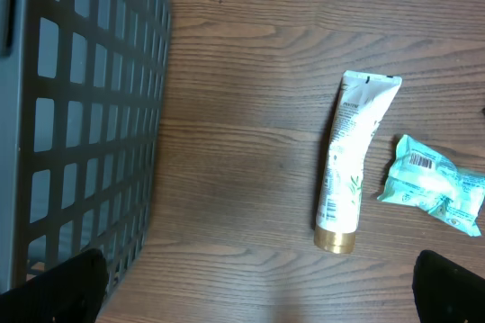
[request] To tap the white tube on the edge farthest from the gripper, which edge should the gripper aim for, left or right as seen by the camera?
[reply] right
[request] When laying out callouts, which side of the white tube, left or right, is farther from the gripper?
[reply] right
